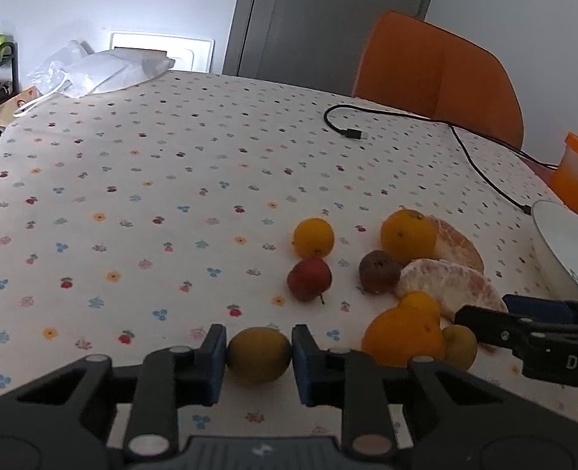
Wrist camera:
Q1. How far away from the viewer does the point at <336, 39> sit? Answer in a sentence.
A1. The point at <336, 39> lies at roughly 1586 millimeters from the camera.

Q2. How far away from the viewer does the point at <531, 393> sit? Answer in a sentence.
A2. The point at <531, 393> lies at roughly 192 millimeters from the camera.

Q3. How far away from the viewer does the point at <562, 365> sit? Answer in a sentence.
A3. The point at <562, 365> lies at roughly 132 millimeters from the camera.

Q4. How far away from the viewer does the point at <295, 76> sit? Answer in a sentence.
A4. The point at <295, 76> lies at roughly 1670 millimeters from the camera.

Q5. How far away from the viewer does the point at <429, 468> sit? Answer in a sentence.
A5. The point at <429, 468> lies at roughly 51 millimeters from the camera.

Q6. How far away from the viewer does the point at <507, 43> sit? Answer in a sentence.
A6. The point at <507, 43> lies at roughly 1097 millimeters from the camera.

